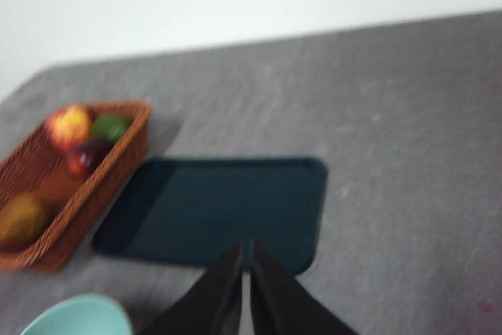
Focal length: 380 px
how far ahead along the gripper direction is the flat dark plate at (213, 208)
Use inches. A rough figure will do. 12 inches
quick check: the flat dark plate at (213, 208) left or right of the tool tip left
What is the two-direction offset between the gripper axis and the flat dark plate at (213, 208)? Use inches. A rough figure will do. left 1 inch, down 6 inches
